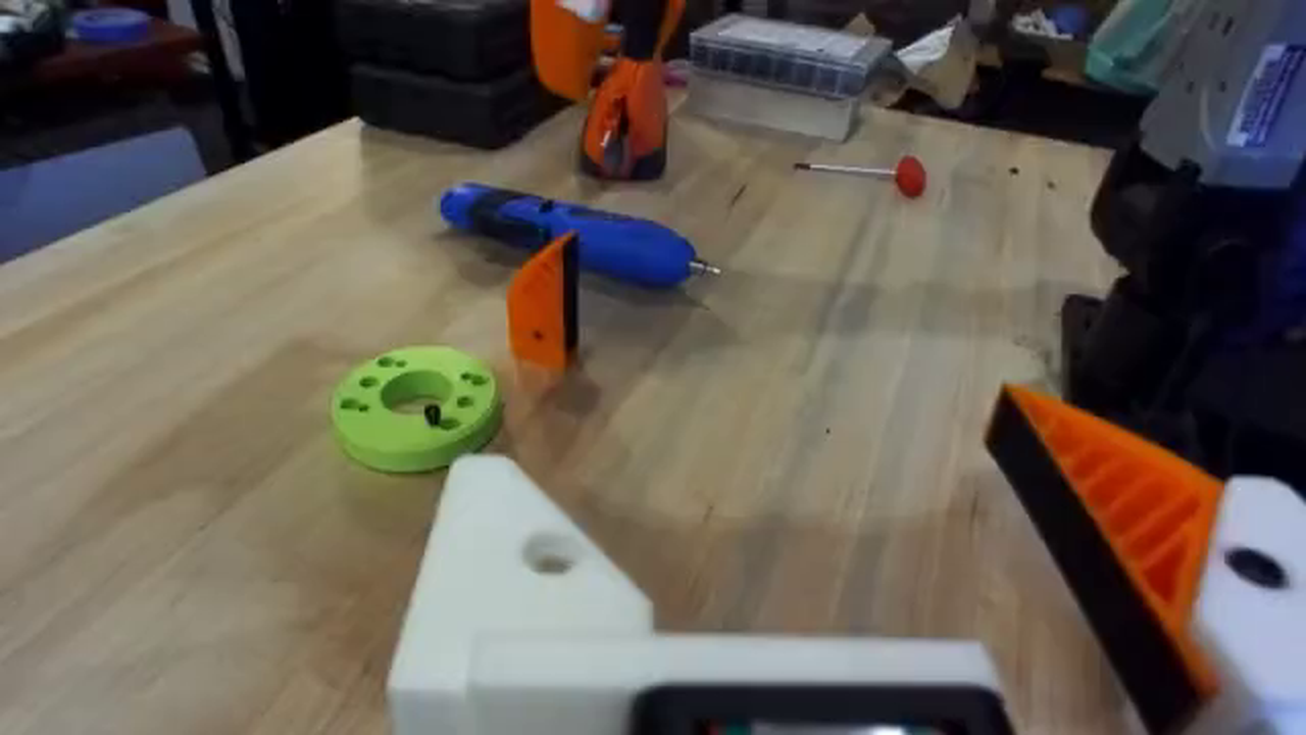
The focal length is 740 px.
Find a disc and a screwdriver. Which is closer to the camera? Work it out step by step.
Disc: at (419, 437), depth ≈ 37.8 cm
Screwdriver: at (633, 248), depth ≈ 51.8 cm
Compare the depths: 37.8 < 51.8
Closer: disc
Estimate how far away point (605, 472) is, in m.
0.394
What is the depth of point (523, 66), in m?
0.743
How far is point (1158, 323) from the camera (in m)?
0.403
